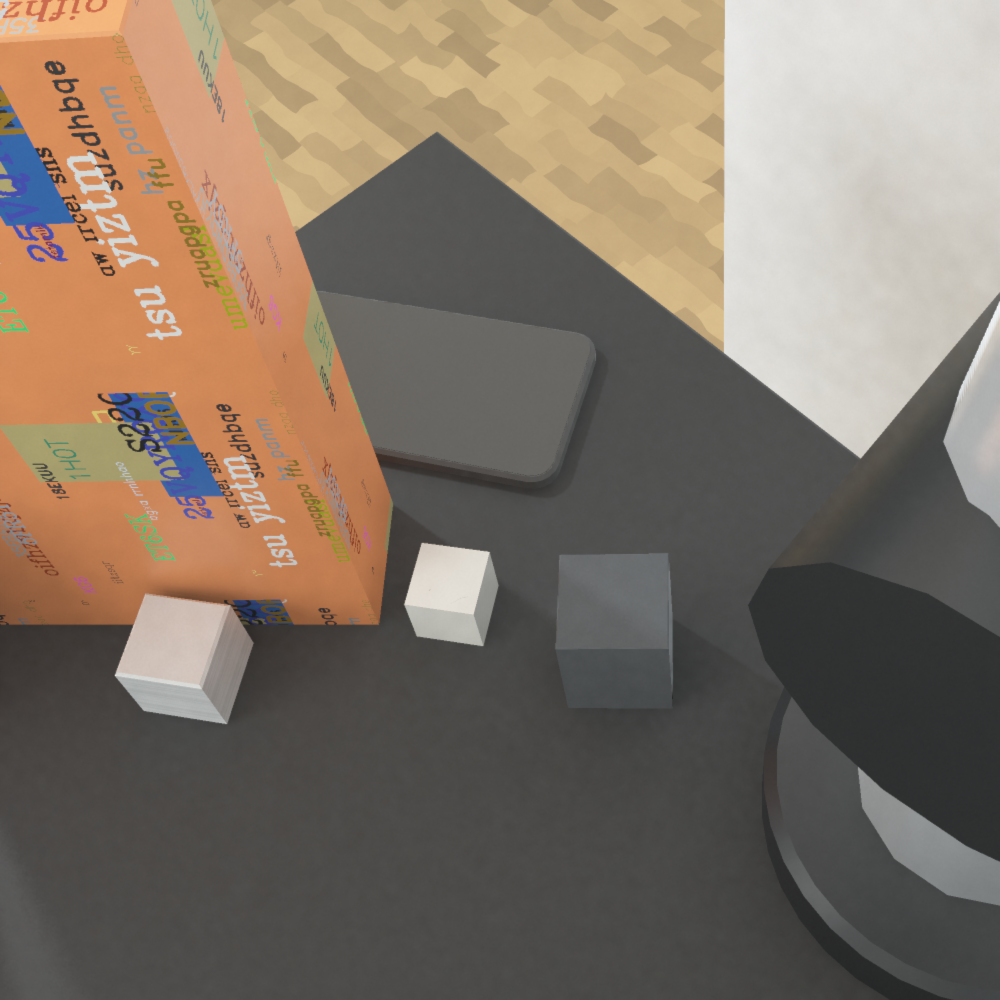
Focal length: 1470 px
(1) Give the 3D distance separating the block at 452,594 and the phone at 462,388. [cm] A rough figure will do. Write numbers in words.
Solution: Eleven centimetres.
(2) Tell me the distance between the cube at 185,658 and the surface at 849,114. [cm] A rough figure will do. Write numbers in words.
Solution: Forty-seven centimetres.
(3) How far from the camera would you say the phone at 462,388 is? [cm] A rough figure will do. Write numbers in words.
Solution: Sixty-one centimetres.
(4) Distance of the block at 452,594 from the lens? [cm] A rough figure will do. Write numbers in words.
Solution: Fifty-four centimetres.
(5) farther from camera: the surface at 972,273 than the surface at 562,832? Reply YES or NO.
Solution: YES.
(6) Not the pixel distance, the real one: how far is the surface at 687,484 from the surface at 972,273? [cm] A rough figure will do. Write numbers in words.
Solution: Thirty centimetres.
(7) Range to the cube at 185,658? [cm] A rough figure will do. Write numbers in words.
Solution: Fifty-three centimetres.
